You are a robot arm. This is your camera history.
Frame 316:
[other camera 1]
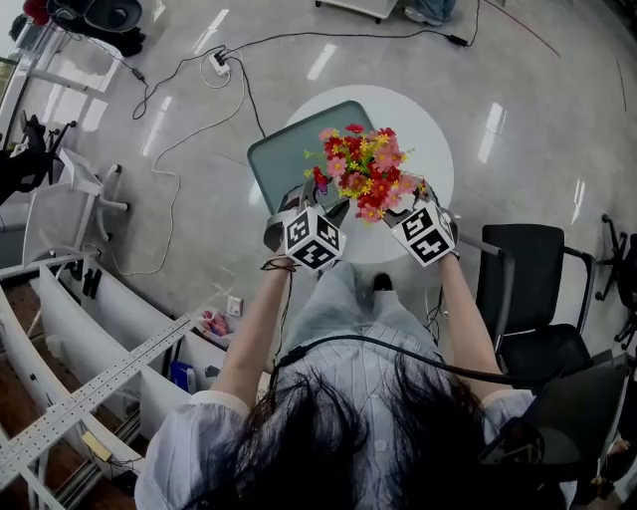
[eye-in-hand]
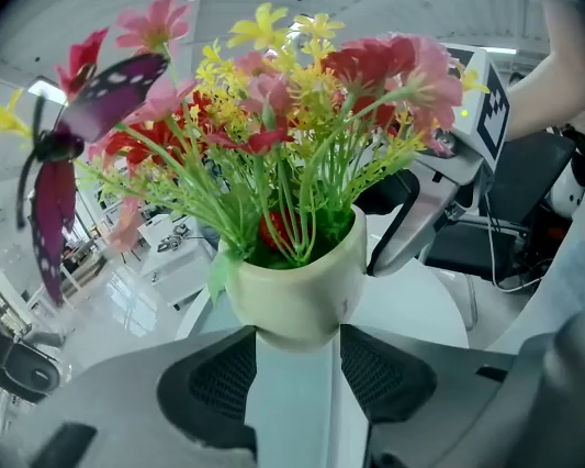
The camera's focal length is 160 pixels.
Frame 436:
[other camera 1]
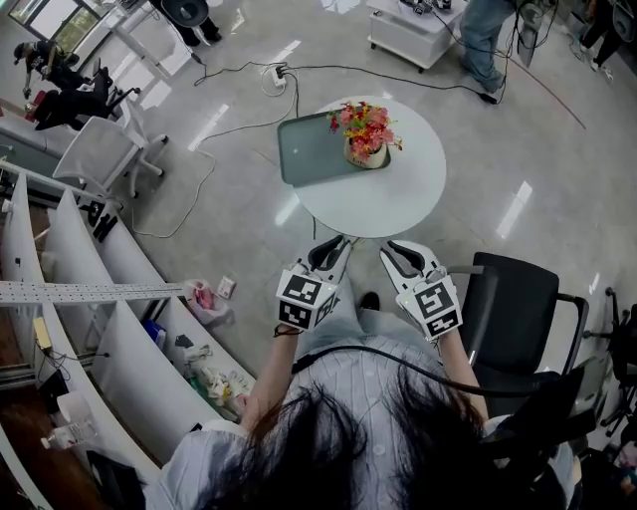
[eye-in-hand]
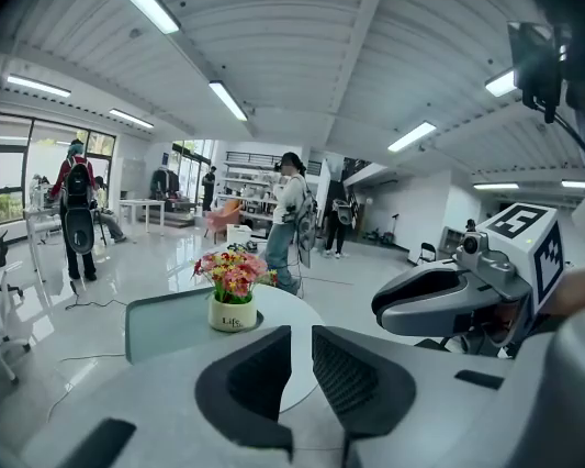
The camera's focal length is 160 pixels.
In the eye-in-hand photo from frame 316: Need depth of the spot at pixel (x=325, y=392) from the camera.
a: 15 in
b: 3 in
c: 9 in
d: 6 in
d
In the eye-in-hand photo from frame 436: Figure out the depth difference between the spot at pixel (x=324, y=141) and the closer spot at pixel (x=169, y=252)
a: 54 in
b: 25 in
a
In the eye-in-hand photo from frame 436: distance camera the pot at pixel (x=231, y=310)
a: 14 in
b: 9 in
a
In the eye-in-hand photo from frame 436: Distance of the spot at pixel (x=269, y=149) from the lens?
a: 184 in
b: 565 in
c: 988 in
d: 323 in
a
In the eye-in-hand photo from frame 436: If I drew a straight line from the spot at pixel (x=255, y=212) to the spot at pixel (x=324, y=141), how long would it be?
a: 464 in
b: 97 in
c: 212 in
b
